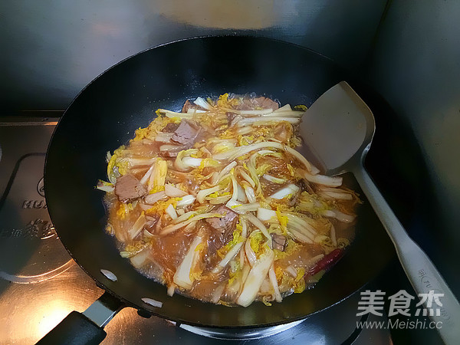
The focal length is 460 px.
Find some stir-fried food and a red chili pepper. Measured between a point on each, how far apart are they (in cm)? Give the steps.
Stir-fried food: pixel (226, 202), depth: about 43.7 cm
Red chili pepper: pixel (326, 261), depth: about 40.6 cm
Difference in the image plane: about 10.1 cm
Depth difference = 43.7 - 40.6 = 3.1 cm
Distance = sqrt(difference in the image plane^2 + depth difference^2) = sqrt(10.1^2 + 3.1^2) = 10.6 cm
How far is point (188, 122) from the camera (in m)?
0.50
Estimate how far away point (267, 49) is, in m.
0.48
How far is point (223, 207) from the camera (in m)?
0.43
